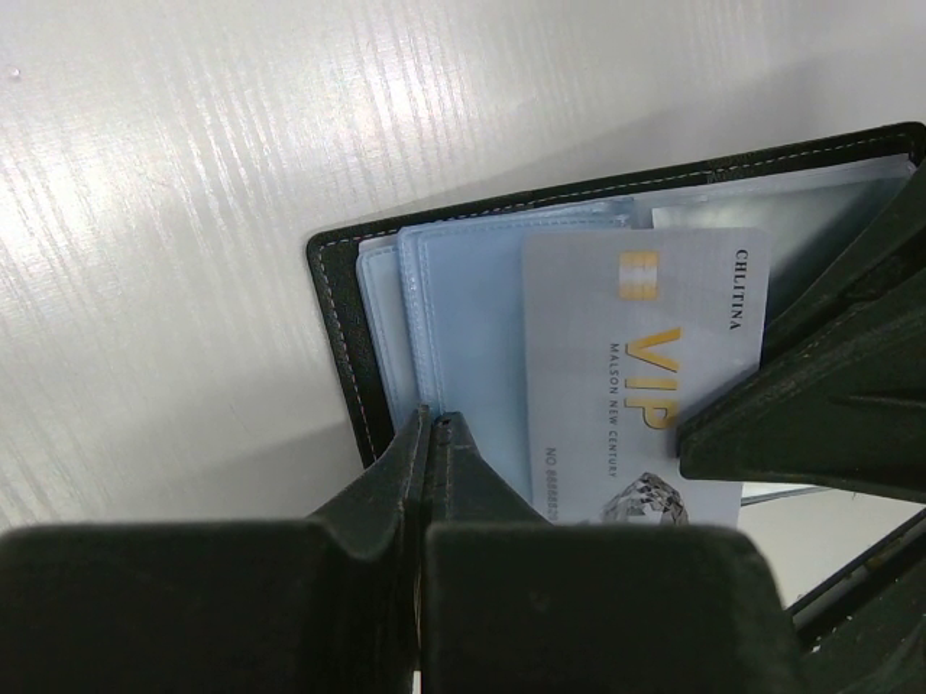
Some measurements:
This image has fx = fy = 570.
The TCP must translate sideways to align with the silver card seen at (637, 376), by 5 cm to the right.
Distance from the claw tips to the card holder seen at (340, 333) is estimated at 4 cm.
